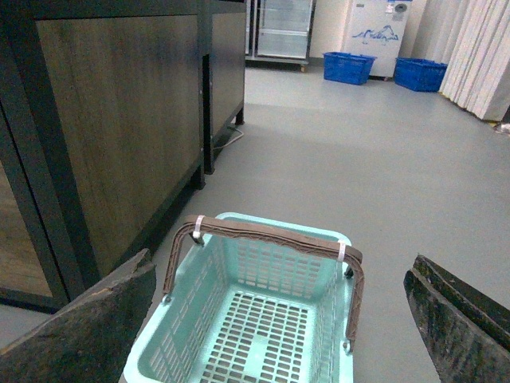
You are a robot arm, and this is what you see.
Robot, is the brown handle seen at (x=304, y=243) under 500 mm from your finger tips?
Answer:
Yes
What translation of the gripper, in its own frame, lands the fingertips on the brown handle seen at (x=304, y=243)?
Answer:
57 mm right / 202 mm down / 258 mm forward
